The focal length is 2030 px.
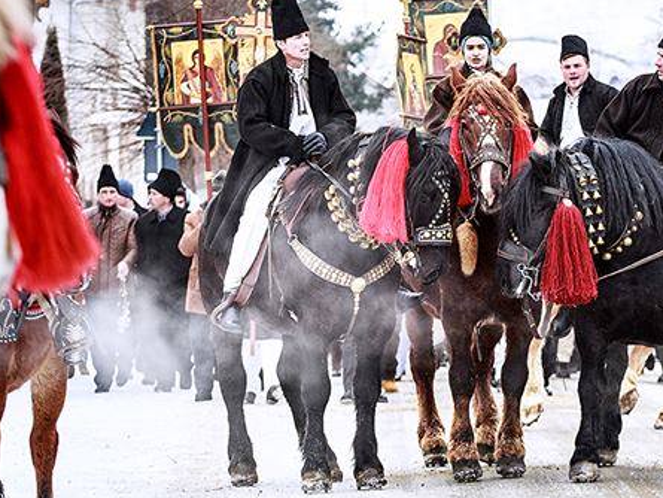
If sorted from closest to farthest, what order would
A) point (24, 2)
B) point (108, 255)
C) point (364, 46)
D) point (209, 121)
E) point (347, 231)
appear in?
point (24, 2)
point (347, 231)
point (108, 255)
point (209, 121)
point (364, 46)

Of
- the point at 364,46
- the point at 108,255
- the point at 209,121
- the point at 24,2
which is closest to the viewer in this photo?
the point at 24,2

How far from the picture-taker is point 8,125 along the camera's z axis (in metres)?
4.46

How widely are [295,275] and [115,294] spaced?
10667 millimetres

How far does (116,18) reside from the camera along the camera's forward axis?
56.1 meters

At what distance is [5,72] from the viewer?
4.42 meters

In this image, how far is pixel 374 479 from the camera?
1240 centimetres

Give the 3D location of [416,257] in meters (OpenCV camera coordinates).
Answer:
(0.52, 0.05, 12.52)

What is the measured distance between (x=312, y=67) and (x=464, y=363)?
84.8 inches

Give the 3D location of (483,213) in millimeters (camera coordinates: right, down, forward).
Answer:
(994, -228, 13231)

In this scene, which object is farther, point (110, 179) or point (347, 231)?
point (110, 179)

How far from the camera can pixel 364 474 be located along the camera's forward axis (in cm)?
1236

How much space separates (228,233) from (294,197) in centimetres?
63

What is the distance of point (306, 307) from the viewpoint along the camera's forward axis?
41.3ft

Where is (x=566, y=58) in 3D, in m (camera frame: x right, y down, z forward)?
(1.71, -1.38, 14.64)

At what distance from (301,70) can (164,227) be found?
944cm

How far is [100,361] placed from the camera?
21853 millimetres

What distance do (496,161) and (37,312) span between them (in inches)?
159

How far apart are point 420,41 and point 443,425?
6.95 metres

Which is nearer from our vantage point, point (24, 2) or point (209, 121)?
point (24, 2)

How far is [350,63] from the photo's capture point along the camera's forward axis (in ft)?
246

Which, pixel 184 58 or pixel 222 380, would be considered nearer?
pixel 222 380

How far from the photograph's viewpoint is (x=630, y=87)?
13.9 metres
